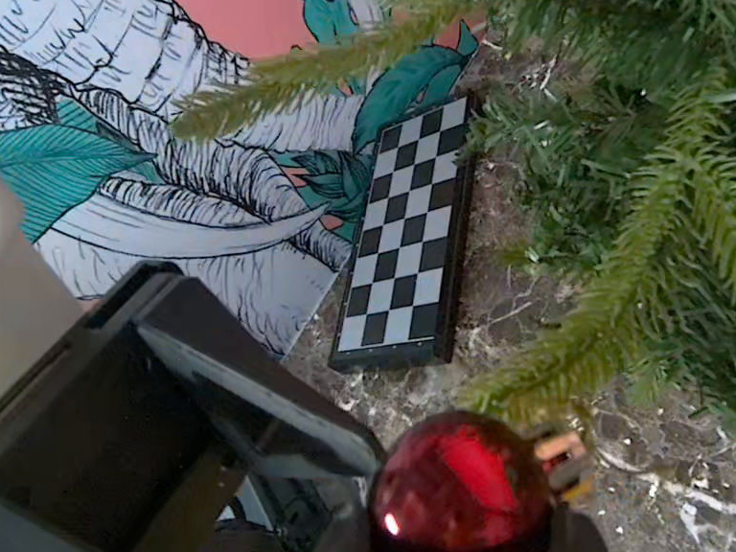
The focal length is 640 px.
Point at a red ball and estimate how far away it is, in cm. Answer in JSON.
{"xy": [451, 490], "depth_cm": 8.8}
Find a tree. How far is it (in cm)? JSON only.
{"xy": [711, 42], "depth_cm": 21.2}
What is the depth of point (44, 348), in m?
0.166
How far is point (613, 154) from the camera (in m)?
0.229
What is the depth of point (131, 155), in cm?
64.7
